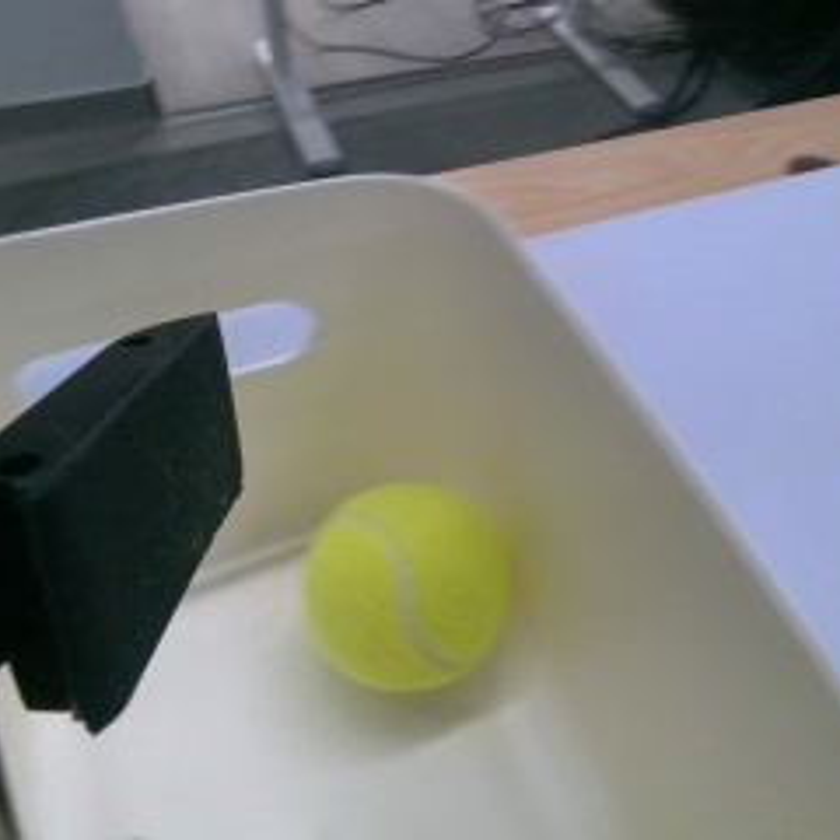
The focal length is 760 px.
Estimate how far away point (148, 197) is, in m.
1.449
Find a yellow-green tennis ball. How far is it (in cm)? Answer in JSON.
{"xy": [404, 561], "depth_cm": 23.4}
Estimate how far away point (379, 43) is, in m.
1.913
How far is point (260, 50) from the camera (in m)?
1.797
